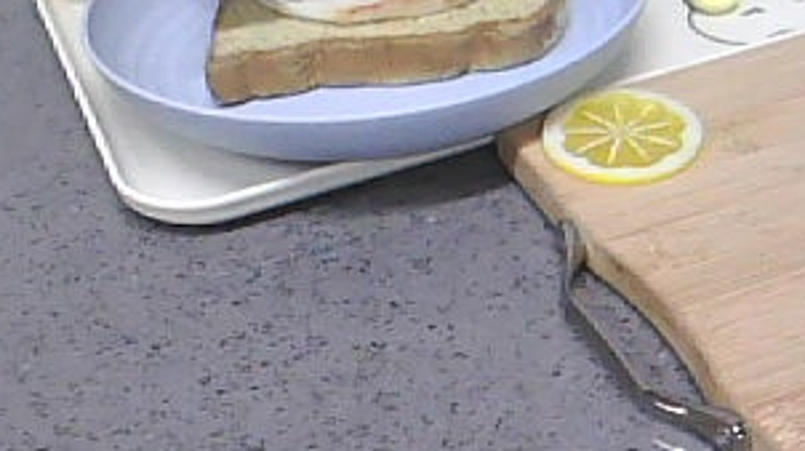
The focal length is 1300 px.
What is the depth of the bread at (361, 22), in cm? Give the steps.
Actual size ≈ 13.7 cm
Endpoints: (212, 40), (564, 0)
Size in the image = √((564 - 212)² + (40 - 0)²) = 354 px
Depth = focal length · actual size / size in the image = 1300 · 13.7 / 354 = 50.3 cm
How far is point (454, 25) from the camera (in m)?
0.499
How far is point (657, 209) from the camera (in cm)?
44.1
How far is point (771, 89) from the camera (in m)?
0.491
